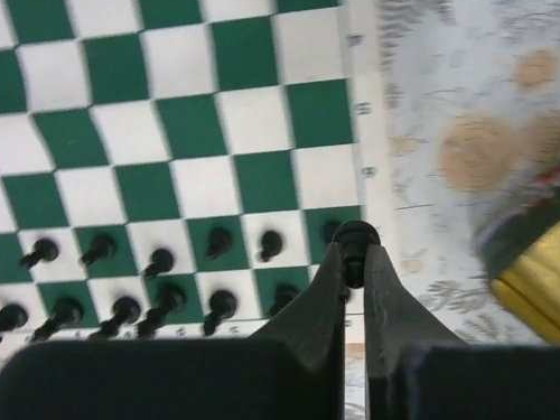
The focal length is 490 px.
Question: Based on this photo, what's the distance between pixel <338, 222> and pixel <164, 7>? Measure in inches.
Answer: 6.0 inches

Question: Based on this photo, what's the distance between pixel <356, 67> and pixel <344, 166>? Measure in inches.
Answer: 2.2 inches

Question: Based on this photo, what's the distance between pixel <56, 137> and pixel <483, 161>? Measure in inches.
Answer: 9.8 inches

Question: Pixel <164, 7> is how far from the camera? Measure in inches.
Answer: It's about 10.6 inches away.

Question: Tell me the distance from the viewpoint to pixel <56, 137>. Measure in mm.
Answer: Around 309 millimeters.

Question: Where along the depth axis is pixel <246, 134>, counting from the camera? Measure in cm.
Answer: 28.3 centimeters, roughly.

